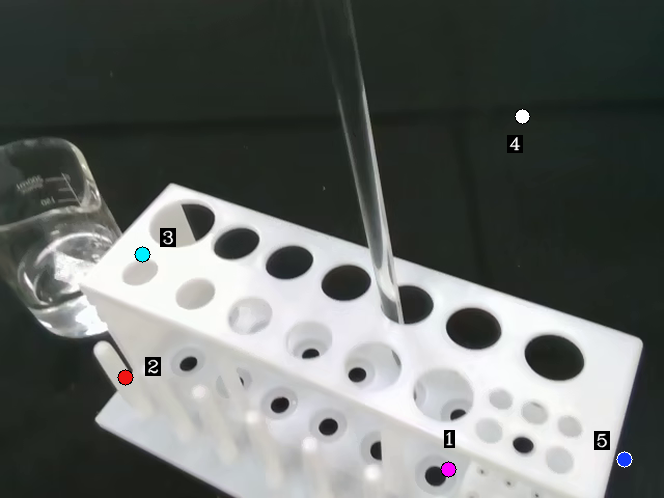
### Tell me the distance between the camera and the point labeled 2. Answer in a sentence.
Along the camera's viewing axis, the point labeled 2 is 30.1 cm out.

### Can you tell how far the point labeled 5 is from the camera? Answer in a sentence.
The estimated depth of the point labeled 5 from the camera is 30.3 cm.

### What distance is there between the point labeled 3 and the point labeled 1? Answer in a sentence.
The point labeled 3 and the point labeled 1 sit about 17.4 cm from each other.

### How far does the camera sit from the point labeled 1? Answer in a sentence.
Measured from the camera, the point labeled 1 is 29.9 cm away.

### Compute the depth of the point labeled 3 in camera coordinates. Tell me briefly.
The depth of the point labeled 3 is 29.1 cm.

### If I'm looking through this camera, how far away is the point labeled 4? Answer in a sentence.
From where the picture was taken, the point labeled 4 is about 46.9 cm away.

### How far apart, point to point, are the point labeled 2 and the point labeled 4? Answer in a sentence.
Measured in 3D, the distance from the point labeled 2 to the point labeled 4 is 33.0 cm.

